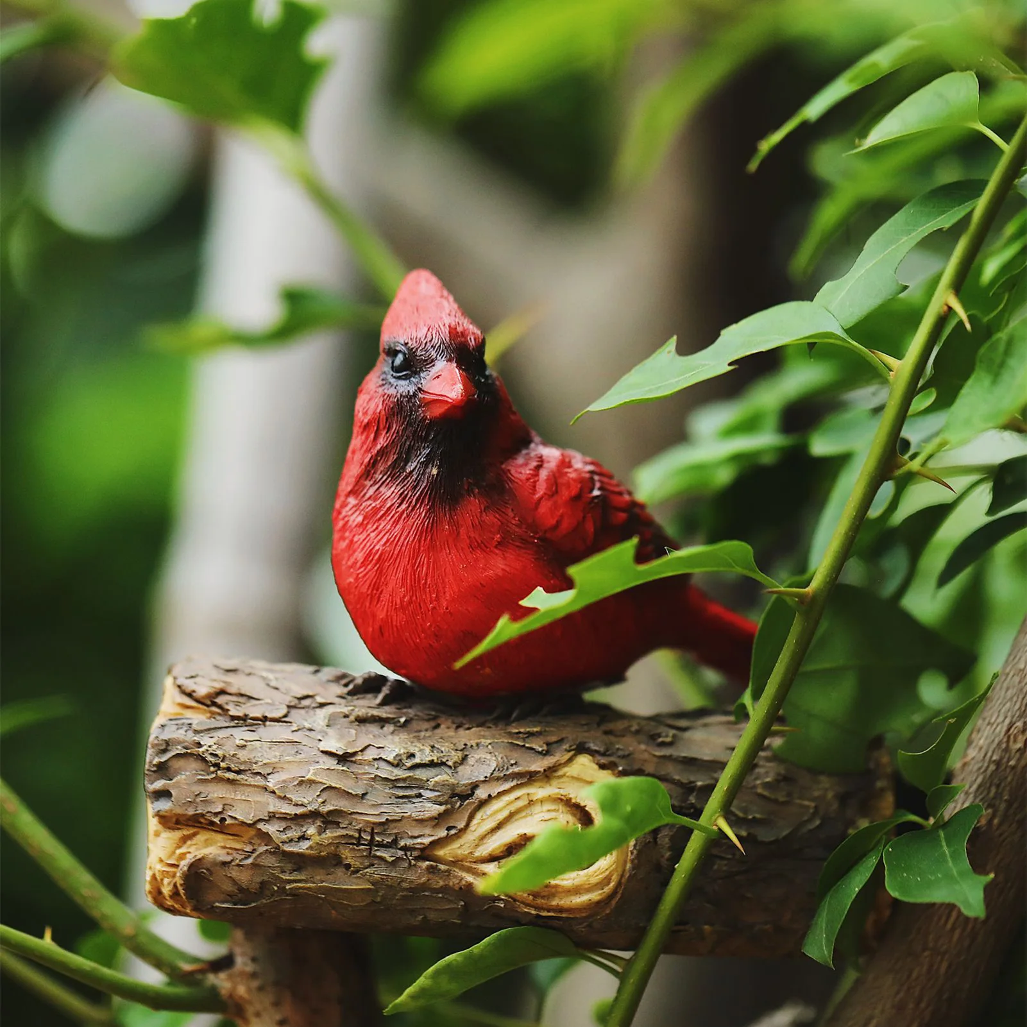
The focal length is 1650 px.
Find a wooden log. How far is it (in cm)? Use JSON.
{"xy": [459, 813], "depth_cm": 43.7}
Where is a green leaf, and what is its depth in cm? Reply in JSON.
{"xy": [614, 581], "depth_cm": 37.6}
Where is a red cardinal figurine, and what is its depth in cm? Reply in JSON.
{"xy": [489, 526], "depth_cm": 46.1}
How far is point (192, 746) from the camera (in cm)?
44.6
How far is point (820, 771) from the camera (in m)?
0.468
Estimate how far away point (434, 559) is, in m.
0.461
